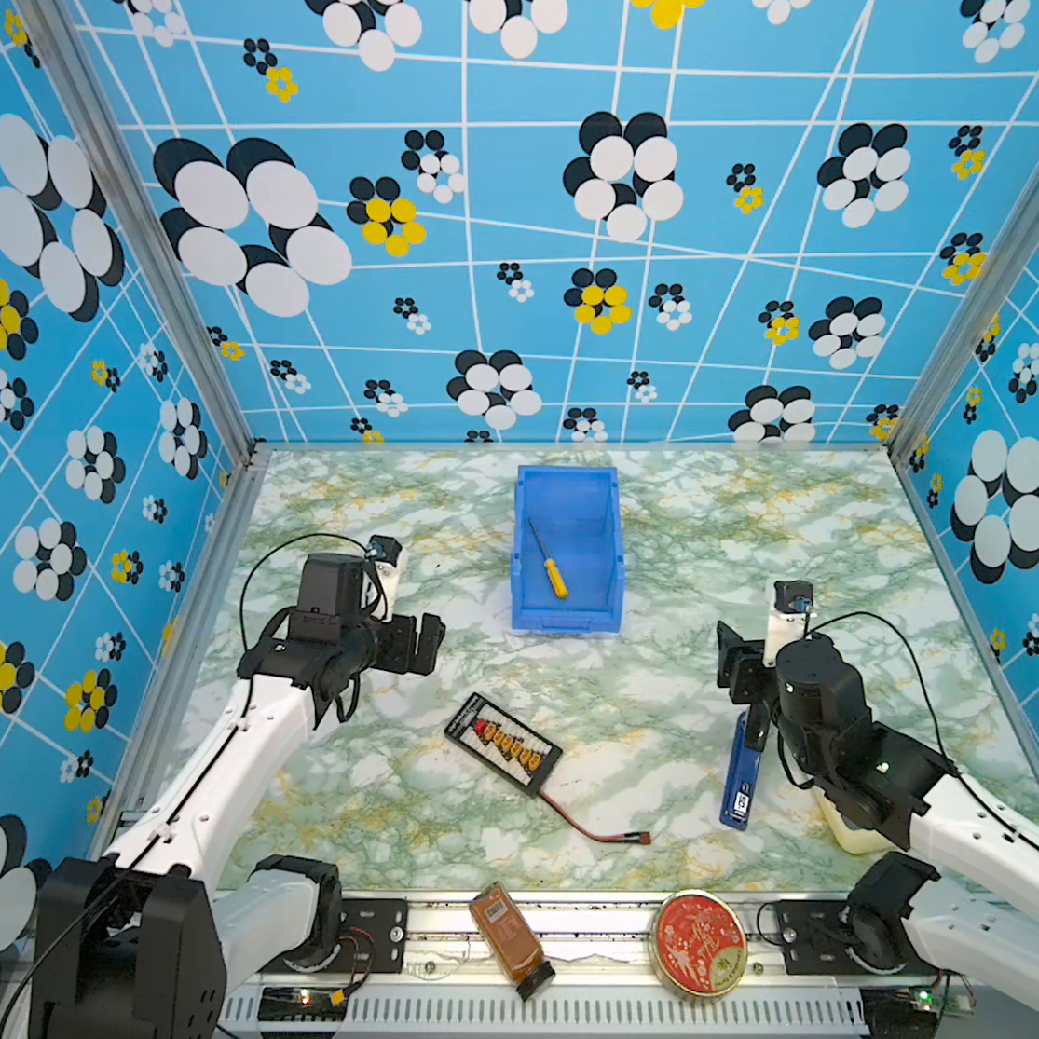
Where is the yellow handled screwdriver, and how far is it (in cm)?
(554, 576), 103.9 cm
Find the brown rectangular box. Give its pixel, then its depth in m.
(503, 927), 0.718 m
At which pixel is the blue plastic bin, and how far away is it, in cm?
(570, 577), 106.9 cm
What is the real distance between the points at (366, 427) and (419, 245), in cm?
37.5
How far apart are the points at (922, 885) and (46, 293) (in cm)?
110.4
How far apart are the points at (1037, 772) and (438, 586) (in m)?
0.85
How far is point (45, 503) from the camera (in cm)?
77.8
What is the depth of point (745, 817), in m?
0.82
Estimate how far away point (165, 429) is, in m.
1.03
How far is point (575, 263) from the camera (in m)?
1.01
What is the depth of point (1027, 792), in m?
0.85
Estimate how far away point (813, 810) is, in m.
0.83
